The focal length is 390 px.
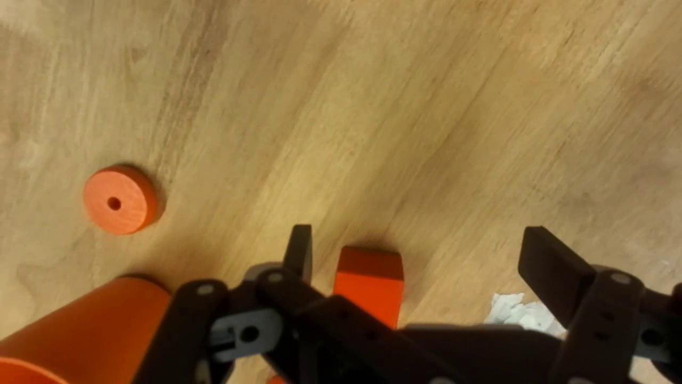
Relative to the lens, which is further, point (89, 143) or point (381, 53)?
point (89, 143)

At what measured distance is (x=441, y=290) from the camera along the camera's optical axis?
0.213 m

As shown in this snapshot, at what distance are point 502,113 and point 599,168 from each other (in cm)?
5.4

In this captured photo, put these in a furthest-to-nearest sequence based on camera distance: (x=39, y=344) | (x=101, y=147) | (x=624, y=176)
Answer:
(x=101, y=147)
(x=624, y=176)
(x=39, y=344)

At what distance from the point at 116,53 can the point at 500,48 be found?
18.2 cm

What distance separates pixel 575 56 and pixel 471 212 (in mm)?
83

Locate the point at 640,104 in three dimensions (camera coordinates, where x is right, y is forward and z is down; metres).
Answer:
(0.133, 0.175, -0.040)

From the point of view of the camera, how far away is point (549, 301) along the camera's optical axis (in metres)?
0.139

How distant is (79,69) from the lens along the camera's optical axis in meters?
0.196

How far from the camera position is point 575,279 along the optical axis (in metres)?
0.125

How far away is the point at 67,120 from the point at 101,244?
7.1cm

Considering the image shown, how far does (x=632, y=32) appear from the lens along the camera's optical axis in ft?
0.549

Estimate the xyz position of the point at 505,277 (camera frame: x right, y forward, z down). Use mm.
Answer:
(87, 207, 44)

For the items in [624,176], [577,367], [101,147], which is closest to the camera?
[577,367]

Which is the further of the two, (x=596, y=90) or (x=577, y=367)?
(x=596, y=90)

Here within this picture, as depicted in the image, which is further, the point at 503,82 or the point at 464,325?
the point at 464,325

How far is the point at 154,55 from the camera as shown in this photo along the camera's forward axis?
0.190 metres

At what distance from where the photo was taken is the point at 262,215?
21.0 centimetres

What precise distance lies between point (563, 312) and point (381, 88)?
118 mm

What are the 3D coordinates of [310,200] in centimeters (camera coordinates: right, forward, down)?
(-1.7, 20.5, 0.3)

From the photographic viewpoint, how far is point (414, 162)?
0.193 meters

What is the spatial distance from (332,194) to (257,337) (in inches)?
3.91

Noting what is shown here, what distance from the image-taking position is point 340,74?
0.605 feet
